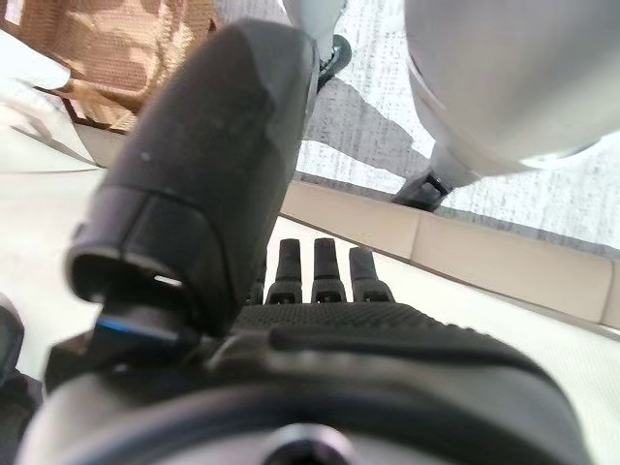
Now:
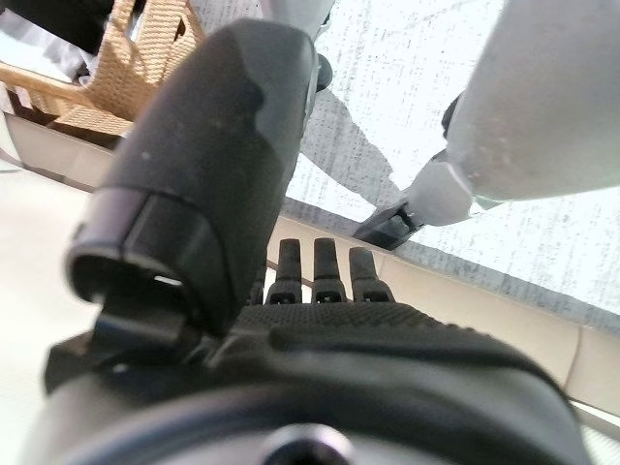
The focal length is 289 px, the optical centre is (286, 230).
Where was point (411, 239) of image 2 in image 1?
[442, 204]
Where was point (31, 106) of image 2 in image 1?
[85, 116]
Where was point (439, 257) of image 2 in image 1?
[471, 219]
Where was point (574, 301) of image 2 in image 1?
[611, 249]
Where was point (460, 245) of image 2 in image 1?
[492, 205]
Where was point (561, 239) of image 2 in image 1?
[593, 191]
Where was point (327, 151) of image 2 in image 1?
[354, 129]
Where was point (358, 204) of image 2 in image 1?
[388, 177]
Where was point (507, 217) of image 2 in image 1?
[536, 174]
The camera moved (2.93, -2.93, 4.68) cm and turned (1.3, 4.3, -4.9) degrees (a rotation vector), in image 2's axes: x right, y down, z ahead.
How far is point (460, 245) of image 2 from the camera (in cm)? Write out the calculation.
Match in image 1: (492, 205)
Lens distortion: small
With the camera's turn undone = (492, 205) rotated by (-1.3, -4.3, 4.9) degrees = (462, 229)
Disparity in y = 229 - 245 = -16 px
Pixels from centre = 229 - 230 = -1 px
Depth = (focal length * move down - pixels from centre * move ahead) / disparity = (289 * (-2.93) - (-1) * 4.68) / (-16) = (-846.77 - (-4.68)) / (-16) = -842.09 / (-16) = 52.6 cm
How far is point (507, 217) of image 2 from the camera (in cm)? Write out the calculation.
Match in image 1: (536, 174)
Lens distortion: small
With the camera's turn undone = (536, 174) rotated by (-1.3, -4.3, 4.9) degrees = (503, 203)
Disparity in y = 203 - 217 = -14 px
Pixels from centre = 203 - 230 = -27 px
Depth = (focal length * move down - pixels from centre * move ahead) / disparity = (289 * (-2.93) - (-27) * 4.68) / (-14) = (-846.77 - (-126.36)) / (-14) = -720.41 / (-14) = 51.5 cm
